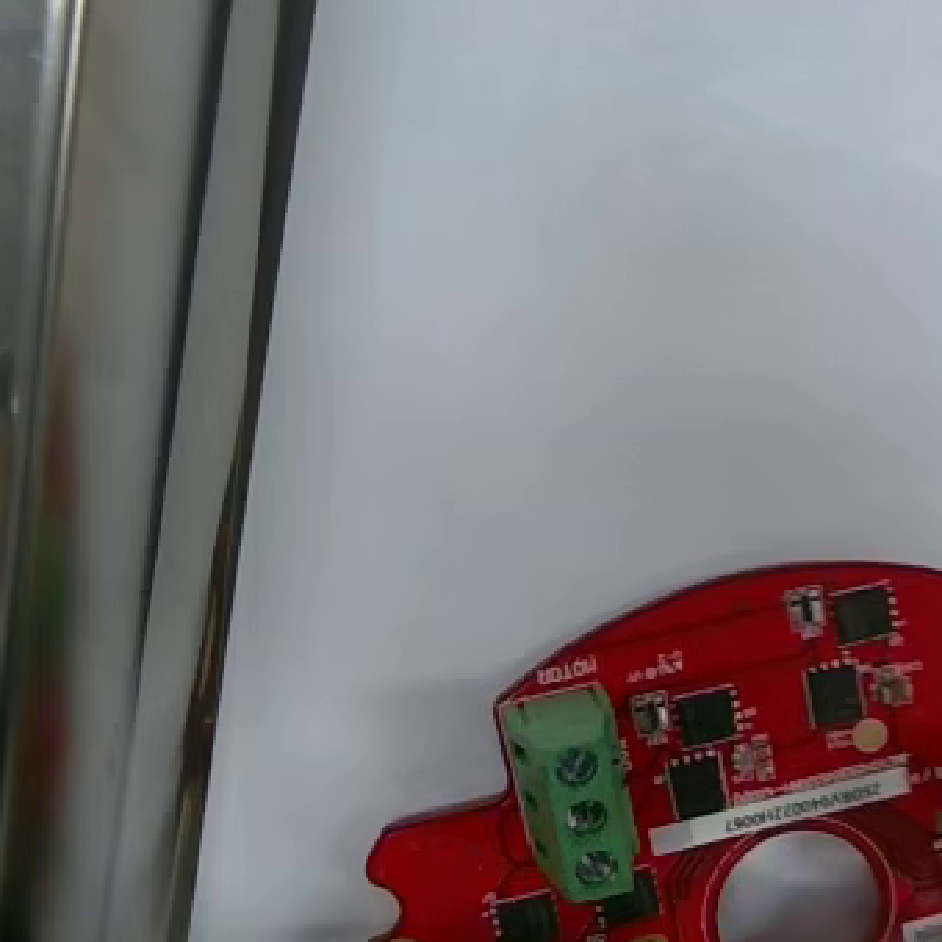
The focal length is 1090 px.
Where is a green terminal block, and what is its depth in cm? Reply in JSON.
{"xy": [566, 763], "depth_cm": 9.7}
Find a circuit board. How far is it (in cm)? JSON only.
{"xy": [865, 707], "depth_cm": 11.4}
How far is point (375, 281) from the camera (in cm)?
9.8
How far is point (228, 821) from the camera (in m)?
0.110
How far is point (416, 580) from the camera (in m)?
0.106
